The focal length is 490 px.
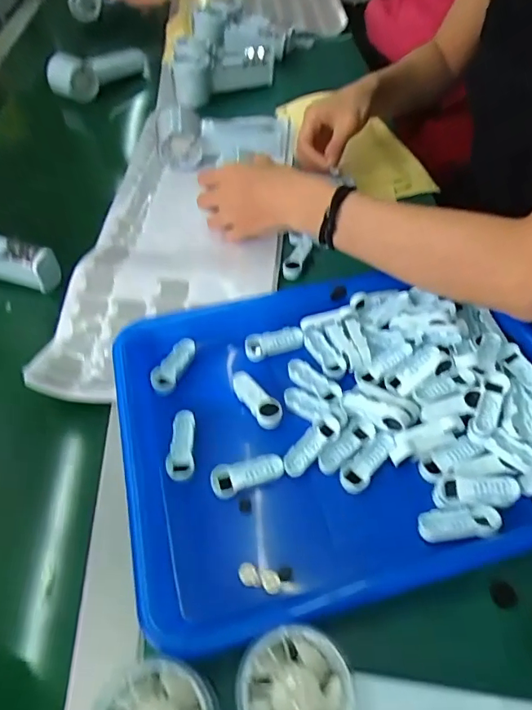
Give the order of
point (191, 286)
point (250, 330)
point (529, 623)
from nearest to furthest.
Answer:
point (529, 623) < point (250, 330) < point (191, 286)

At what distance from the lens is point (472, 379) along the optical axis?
1.228ft

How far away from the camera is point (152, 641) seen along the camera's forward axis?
0.267 meters

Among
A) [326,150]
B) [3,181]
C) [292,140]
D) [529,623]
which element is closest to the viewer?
[529,623]

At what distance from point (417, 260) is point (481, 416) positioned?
126 mm

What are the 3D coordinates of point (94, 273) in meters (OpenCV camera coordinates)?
(-0.163, -0.077, 0.467)

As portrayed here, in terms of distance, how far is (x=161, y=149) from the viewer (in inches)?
22.81

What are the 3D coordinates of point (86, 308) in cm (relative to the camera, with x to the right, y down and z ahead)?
(-16.7, -4.3, 45.6)

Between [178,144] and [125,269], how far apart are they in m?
0.201

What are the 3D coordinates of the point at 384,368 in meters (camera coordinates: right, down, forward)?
(0.095, 0.011, 0.393)

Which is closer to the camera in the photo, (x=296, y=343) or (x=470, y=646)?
(x=470, y=646)

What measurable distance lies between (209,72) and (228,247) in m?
0.314

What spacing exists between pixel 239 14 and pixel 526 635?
84.6 cm

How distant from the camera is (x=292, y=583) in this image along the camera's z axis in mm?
304

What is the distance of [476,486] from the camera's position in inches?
12.87

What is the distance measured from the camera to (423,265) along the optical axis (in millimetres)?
378

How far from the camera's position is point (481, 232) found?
371 mm

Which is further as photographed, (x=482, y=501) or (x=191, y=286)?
(x=191, y=286)

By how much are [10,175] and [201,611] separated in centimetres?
114.2

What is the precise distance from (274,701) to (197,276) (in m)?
0.355

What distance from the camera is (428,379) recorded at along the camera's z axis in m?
0.375

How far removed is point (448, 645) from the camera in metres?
0.292

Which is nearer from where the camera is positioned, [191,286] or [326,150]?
[191,286]
